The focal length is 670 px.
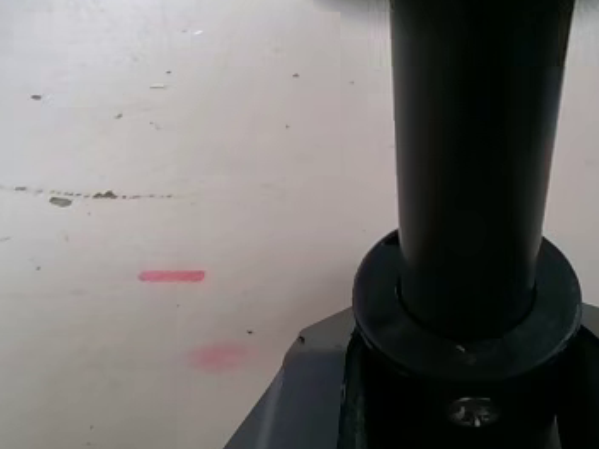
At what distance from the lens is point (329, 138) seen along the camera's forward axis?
0.15 m

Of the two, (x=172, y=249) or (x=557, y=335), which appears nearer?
(x=557, y=335)

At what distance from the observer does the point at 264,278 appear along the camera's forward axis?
11.9 centimetres

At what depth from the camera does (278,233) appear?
127 mm

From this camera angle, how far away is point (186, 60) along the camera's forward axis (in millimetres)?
172

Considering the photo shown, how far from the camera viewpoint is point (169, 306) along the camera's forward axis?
11.6cm

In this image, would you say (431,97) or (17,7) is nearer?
(431,97)

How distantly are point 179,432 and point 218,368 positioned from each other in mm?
12

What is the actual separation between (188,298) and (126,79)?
0.239 ft

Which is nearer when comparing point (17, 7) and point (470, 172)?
point (470, 172)

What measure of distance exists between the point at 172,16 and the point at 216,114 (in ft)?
0.16

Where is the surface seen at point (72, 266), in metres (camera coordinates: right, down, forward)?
(-0.040, 0.007, 0.125)

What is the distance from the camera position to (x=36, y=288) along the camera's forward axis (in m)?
0.12

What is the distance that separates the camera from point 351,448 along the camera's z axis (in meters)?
0.07

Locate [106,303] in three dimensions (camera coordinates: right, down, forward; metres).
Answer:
(-0.032, 0.013, 0.118)

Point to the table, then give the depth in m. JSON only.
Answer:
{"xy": [72, 187], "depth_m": 0.140}

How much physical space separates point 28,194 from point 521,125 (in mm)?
108

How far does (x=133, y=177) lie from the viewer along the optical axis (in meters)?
0.14
